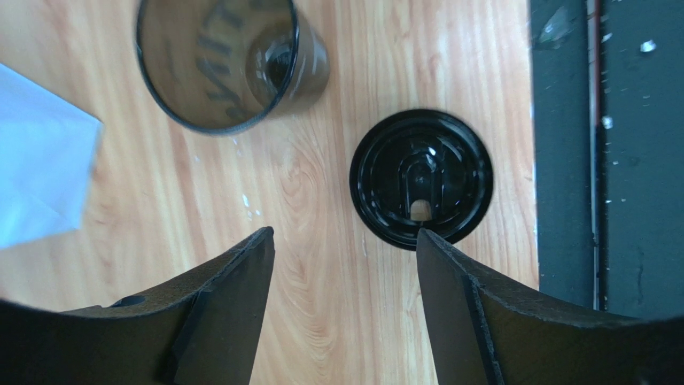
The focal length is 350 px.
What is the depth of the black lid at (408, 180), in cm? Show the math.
Actual size ≈ 9.3 cm
Endpoints: (350, 190), (491, 166)
Size in pixels = √((491 − 350)² + (190 − 166)²) = 143 px
Depth = focal length × actual size / size in pixels = 350 × 9.3 / 143 = 22.8 cm
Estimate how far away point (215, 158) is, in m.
0.282
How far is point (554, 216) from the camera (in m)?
0.229
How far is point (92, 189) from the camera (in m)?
0.321
